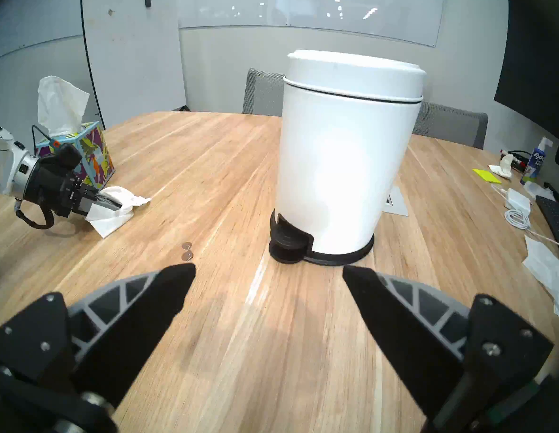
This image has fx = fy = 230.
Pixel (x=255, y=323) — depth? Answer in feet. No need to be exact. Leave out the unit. 1
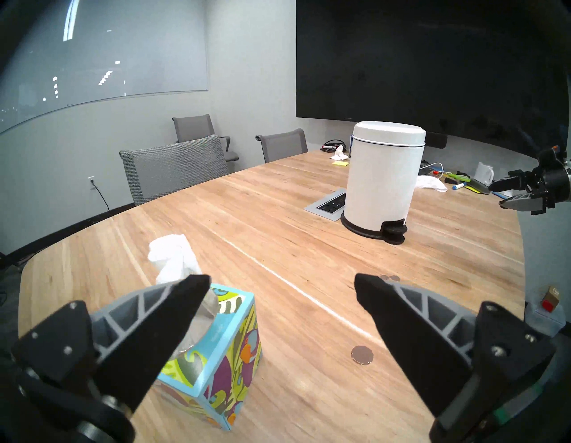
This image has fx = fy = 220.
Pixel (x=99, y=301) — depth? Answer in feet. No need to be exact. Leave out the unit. 1
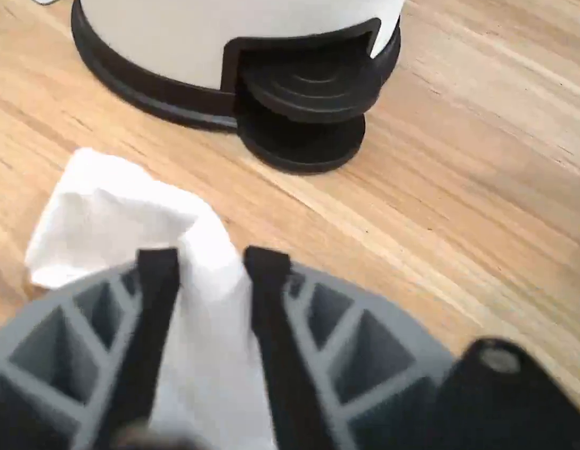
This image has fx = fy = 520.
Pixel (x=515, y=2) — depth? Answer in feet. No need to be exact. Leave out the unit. 1
